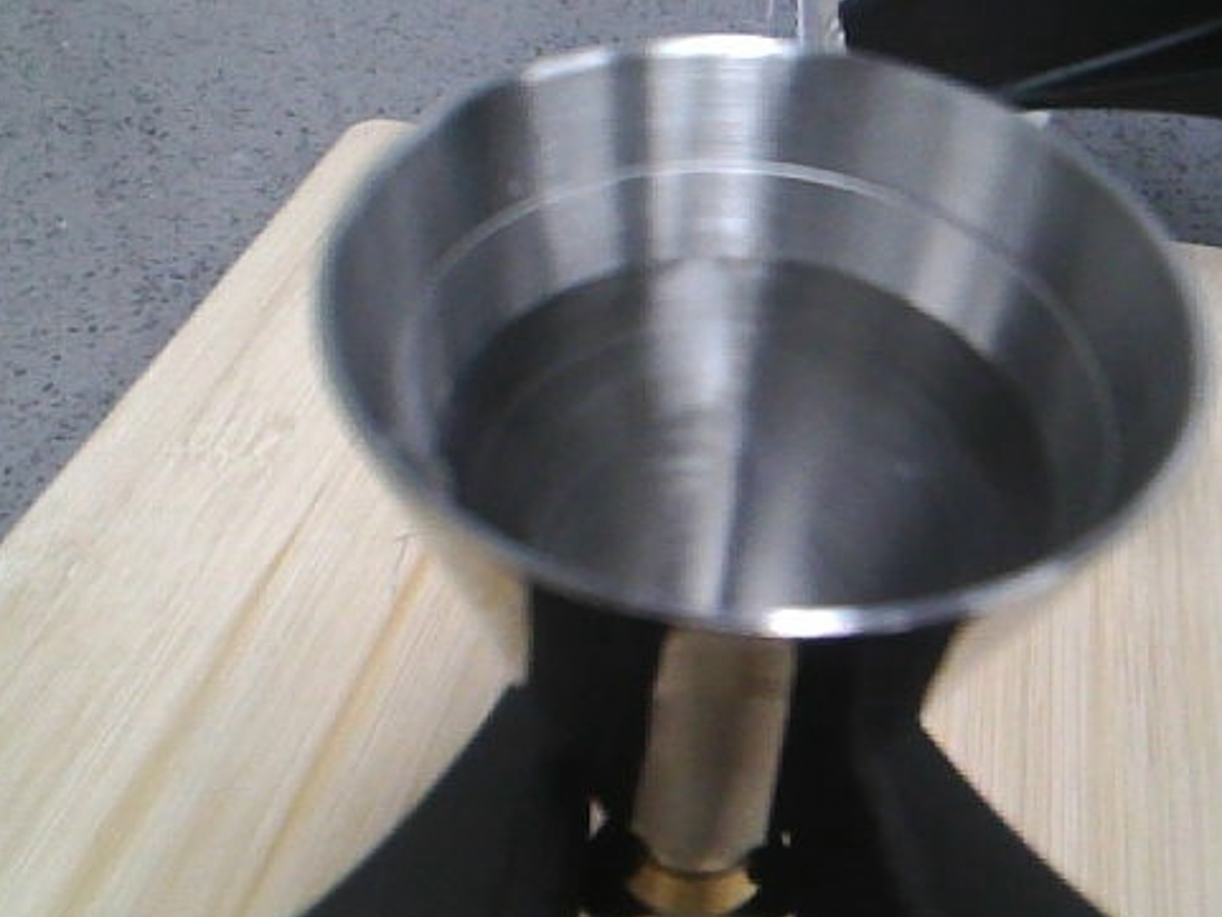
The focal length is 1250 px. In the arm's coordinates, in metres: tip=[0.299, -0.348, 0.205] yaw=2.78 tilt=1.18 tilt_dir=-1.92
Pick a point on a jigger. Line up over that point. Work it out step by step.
Jigger: pixel (748, 344)
Going straight down, the gripper lands at: (698, 726)
Error right in the image: about 0.004 m
Error up in the image: about 0.004 m
Image right, in the arm's axes = (cos(yaw), sin(yaw)) = (cos(2.78), sin(2.78)) = (-0.935, 0.354)
Image up, in the arm's axes = (-sin(yaw), cos(yaw)) = (-0.354, -0.935)
Move = error right * image right + error up * image up = 0.004 * (-0.935, 0.354) + 0.004 * (-0.354, -0.935) = (-0.005, -0.002) m
Target = tip + move = (0.299, -0.348) + (-0.005, -0.002) = (0.294, -0.350) m
Length of the move = sqrt((-0.005)^2 + (-0.002)^2) = 0.005 m
Lined up already (within 0.02 m)? 0.005 < 0.02, so yes
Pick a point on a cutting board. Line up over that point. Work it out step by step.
Cutting board: pixel (219, 661)
Going straight down, the gripper lands at: (698, 726)
Error right in the image: about -0.077 m
Error up in the image: about 0.054 m
Image right, in the arm's axes = (cos(yaw), sin(yaw)) = (cos(2.78), sin(2.78)) = (-0.935, 0.354)
Image up, in the arm's axes = (-sin(yaw), cos(yaw)) = (-0.354, -0.935)
Move = error right * image right + error up * image up = -0.077 * (-0.935, 0.354) + 0.054 * (-0.354, -0.935) = (0.053, -0.078) m
Target = tip + move = (0.299, -0.348) + (0.053, -0.078) = (0.352, -0.426) m
Length of the move = sqrt(0.053^2 + (-0.078)^2) = 0.094 m
Lined up already (within 0.02 m)? 0.094 >= 0.02, so no
